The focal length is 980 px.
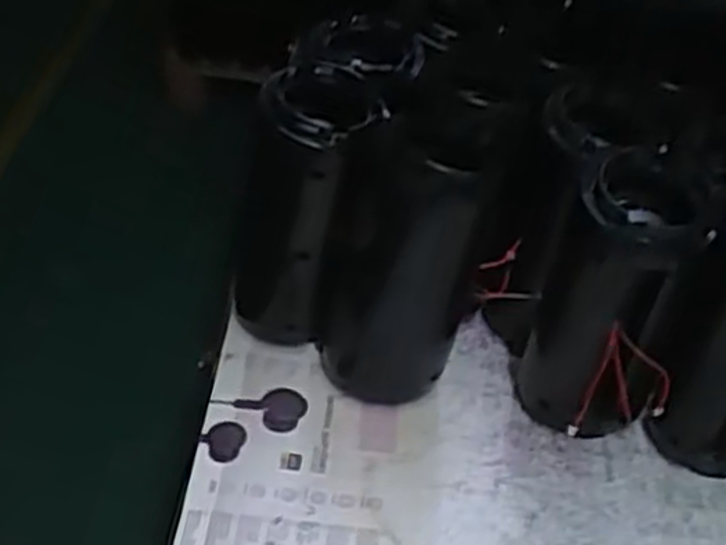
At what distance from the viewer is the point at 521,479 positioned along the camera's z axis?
483 millimetres

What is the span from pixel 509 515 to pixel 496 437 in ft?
0.16

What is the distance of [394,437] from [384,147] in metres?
0.15

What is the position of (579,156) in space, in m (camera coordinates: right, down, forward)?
(0.103, -0.055, 0.466)

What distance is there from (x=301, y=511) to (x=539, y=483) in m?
0.12

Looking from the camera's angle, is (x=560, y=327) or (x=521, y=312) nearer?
(x=560, y=327)

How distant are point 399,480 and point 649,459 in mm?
131

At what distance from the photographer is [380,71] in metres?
0.51

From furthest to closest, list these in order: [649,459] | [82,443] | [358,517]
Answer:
[82,443] > [649,459] > [358,517]

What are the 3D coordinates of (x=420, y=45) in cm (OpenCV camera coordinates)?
(3.2, -12.5, 54.2)

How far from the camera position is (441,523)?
455 millimetres

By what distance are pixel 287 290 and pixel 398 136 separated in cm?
12.8

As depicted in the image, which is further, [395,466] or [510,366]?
[510,366]

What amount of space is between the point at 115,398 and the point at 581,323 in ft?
2.87

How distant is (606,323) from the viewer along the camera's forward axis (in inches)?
18.14

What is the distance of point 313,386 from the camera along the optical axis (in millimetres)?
515

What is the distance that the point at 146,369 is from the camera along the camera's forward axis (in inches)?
48.56

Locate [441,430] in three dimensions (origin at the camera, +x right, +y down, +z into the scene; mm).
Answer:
(40, 80, 500)

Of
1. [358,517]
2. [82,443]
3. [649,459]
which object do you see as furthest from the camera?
[82,443]

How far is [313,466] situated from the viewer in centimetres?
47.6

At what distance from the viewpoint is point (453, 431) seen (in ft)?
1.64

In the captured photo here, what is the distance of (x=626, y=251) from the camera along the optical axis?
0.43 metres
